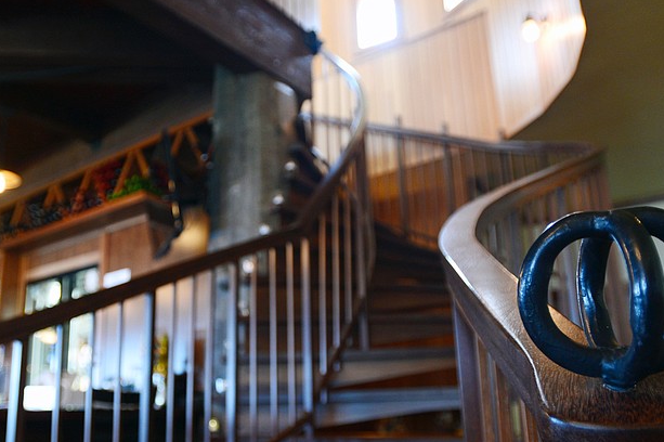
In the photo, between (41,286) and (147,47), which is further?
(41,286)

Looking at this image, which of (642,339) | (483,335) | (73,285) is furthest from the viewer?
(73,285)

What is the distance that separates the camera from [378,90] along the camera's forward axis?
8572 mm

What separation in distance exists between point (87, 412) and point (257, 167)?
2683 mm

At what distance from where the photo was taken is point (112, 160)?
5559 millimetres

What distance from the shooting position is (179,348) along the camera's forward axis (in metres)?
4.09

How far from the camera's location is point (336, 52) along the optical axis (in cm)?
876

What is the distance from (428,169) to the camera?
7.18m

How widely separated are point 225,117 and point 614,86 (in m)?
3.23

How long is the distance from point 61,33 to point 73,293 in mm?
2632

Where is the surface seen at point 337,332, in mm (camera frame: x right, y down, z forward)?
(18, 565, 2870)

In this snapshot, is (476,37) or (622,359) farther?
(476,37)

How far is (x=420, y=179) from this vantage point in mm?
7203

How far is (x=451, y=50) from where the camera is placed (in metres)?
8.01

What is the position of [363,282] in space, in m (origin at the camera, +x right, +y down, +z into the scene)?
(0.17, 0.36, 3.30)

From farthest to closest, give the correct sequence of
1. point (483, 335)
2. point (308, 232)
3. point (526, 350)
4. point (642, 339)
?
point (308, 232), point (483, 335), point (526, 350), point (642, 339)

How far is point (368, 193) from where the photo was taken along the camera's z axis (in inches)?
164

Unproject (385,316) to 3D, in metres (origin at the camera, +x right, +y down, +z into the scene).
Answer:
(0.29, 0.56, 3.29)

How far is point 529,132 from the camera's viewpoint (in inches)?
239

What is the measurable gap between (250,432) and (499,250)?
4.38ft

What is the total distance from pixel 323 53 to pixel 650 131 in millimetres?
3306

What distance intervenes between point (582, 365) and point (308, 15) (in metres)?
5.07

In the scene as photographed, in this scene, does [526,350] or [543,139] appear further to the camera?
[543,139]
